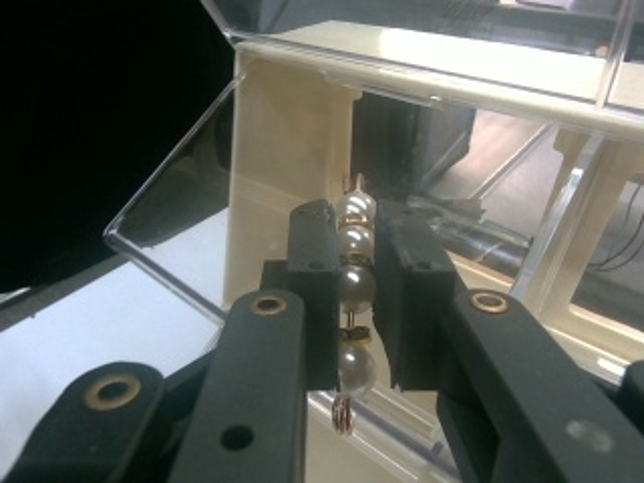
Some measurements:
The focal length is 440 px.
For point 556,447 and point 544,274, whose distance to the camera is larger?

Point 544,274 sits farther back.

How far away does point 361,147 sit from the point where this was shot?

Looks like 0.270 m.

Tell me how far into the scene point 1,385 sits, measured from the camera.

About 0.339 m from the camera.

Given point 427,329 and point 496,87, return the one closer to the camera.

Pretty sure it's point 427,329.

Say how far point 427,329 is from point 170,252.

Looks like 0.435 m.

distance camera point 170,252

About 0.475 m from the camera.

